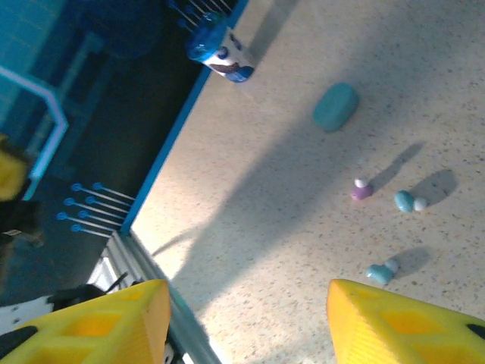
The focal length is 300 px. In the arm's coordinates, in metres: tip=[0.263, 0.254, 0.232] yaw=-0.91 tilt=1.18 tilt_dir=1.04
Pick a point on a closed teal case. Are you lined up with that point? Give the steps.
Closed teal case: at (336, 106)
Where the gripper would land if lowered vertically: (435, 341)
Offset right in the picture ~ -0.021 m
Offset up in the picture ~ 0.250 m
Picture right, in the arm's axes = (cos(yaw), sin(yaw)) = (cos(-0.91), sin(-0.91)) = (0.614, -0.790)
Picture up, in the arm's axes = (-sin(yaw), cos(yaw)) = (0.790, 0.614)
Move = offset right * picture right + offset up * picture up = -0.021 * (0.614, -0.790) + 0.250 * (0.790, 0.614) = (0.185, 0.170) m
Goal = tip + move = (0.263, 0.254) + (0.185, 0.170) = (0.448, 0.424) m
Distance to move = sqrt(0.185**2 + 0.170**2) = 0.251 m
Lined up (within 0.02 m)? 0.251 >= 0.02, so no
